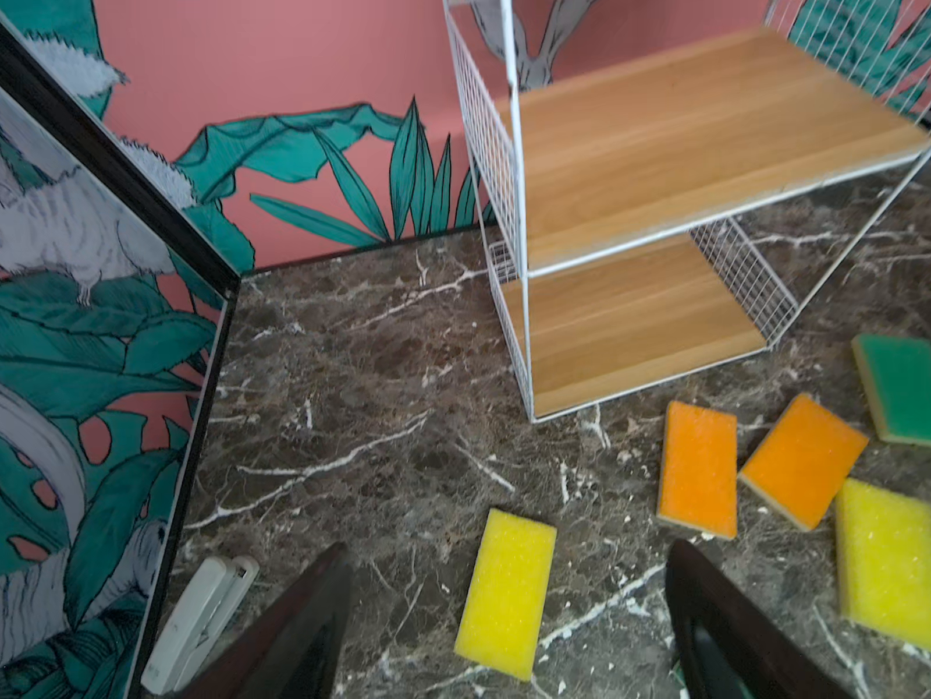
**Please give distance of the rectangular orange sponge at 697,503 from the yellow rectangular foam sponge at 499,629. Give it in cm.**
21.6

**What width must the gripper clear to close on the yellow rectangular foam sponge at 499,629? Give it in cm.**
6.8

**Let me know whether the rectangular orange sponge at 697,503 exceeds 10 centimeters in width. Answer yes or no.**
No

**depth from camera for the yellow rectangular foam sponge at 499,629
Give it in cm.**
34.4

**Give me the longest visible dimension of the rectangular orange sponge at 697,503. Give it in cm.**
11.7

